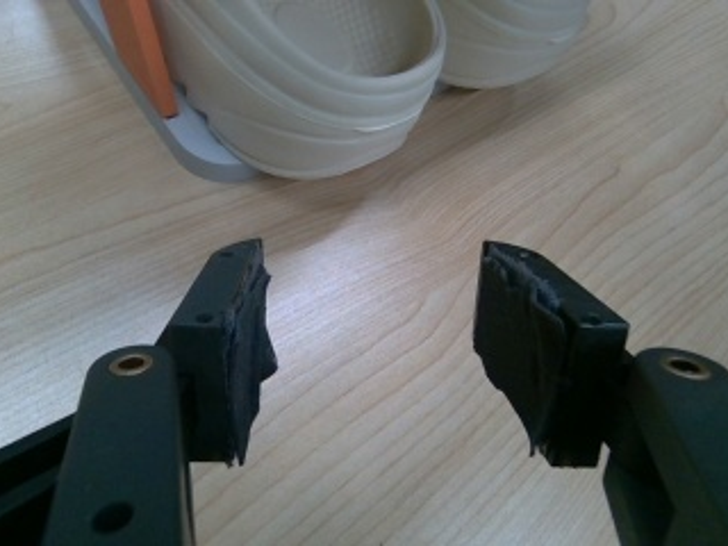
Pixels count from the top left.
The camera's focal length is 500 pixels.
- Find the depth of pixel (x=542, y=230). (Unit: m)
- 0.245 m
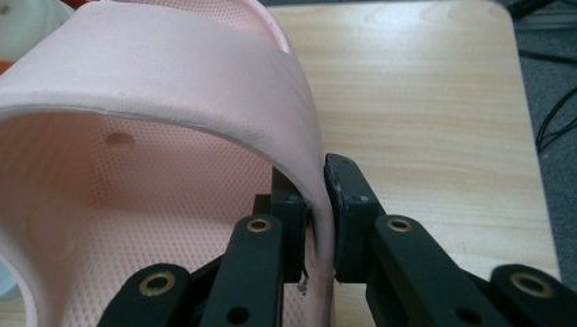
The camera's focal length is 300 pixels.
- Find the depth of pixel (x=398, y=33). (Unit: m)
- 0.227 m
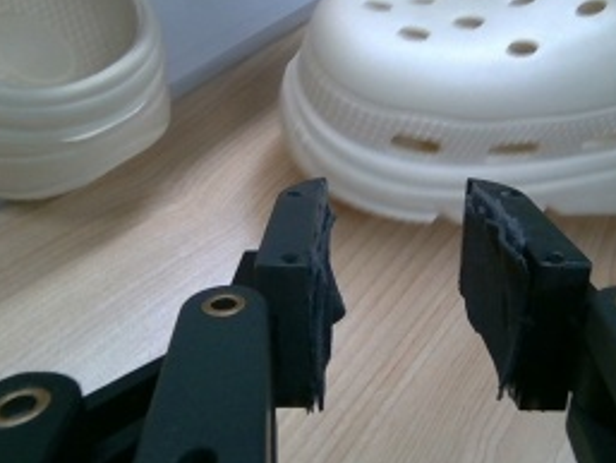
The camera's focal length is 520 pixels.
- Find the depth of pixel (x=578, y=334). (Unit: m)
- 0.073 m
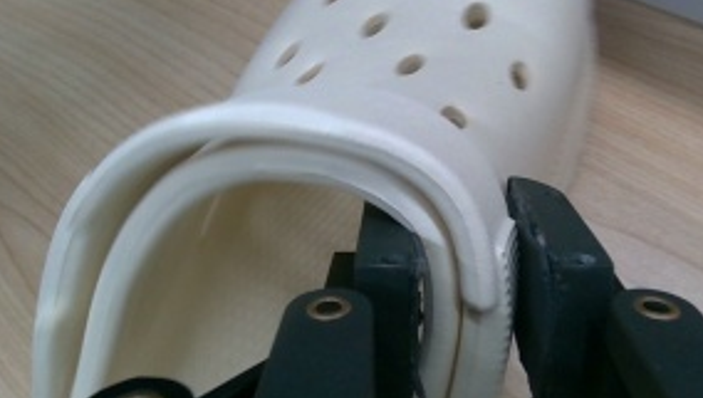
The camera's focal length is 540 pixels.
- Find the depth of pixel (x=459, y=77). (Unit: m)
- 0.118 m
